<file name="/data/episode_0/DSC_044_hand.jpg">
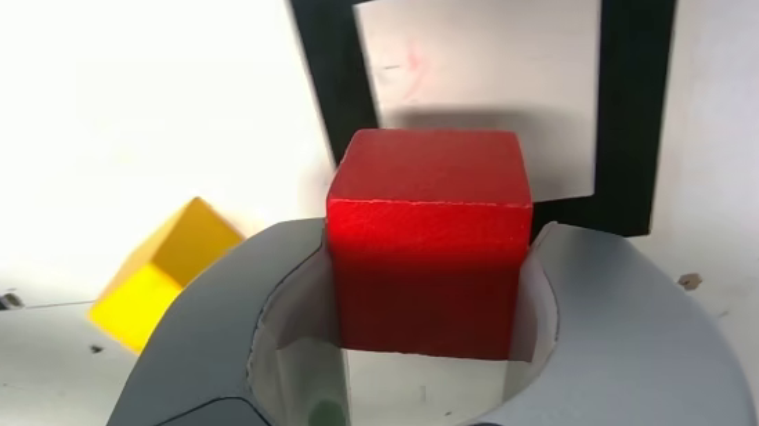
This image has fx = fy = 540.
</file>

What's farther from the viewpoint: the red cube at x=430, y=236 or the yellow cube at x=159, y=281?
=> yellow cube
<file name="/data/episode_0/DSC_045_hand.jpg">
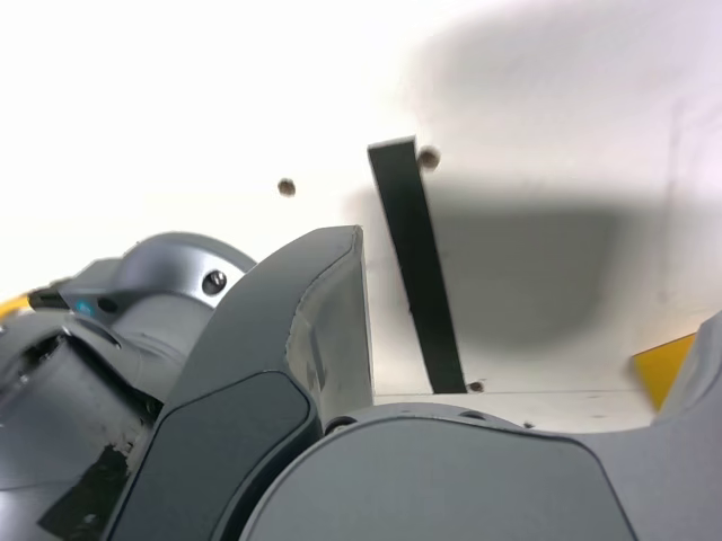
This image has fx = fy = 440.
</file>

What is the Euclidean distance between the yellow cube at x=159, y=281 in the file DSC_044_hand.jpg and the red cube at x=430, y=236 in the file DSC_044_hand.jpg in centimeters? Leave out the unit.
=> 9
